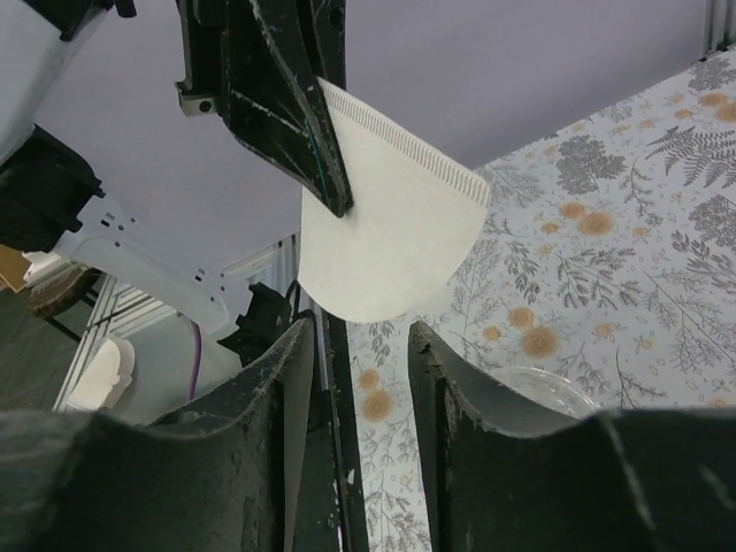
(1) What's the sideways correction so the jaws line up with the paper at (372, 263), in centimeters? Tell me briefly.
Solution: Probably 0.5 centimeters to the right.
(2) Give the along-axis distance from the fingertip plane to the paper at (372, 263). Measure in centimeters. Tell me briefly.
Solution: 4.9 centimeters or so.
